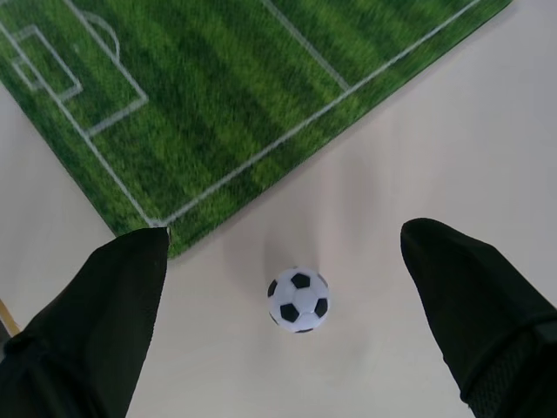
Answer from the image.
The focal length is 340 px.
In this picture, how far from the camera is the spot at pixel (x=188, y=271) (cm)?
13.5 centimeters.
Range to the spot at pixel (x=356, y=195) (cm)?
14.8 centimeters.
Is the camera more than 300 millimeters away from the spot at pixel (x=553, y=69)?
No.
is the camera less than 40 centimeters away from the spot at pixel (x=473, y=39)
Yes.
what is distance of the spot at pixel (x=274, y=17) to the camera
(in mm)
168 millimeters.
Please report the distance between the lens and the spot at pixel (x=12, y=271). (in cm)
12.8 centimeters.
